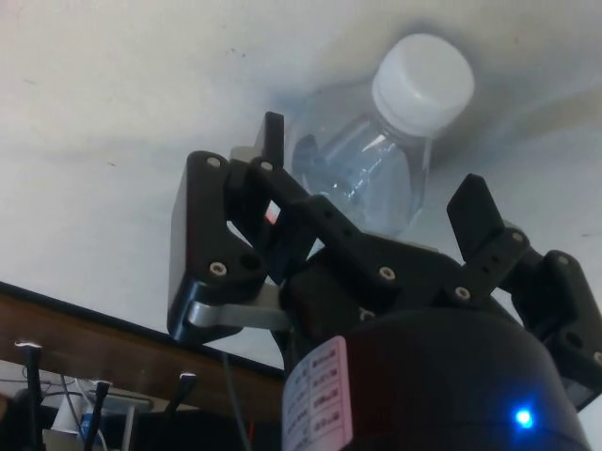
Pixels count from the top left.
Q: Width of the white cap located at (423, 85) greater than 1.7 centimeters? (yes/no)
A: yes
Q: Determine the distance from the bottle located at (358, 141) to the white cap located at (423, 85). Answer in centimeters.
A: about 5.1 centimeters
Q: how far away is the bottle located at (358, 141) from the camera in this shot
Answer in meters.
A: about 0.235 meters
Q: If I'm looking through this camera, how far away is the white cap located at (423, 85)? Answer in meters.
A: about 0.188 meters
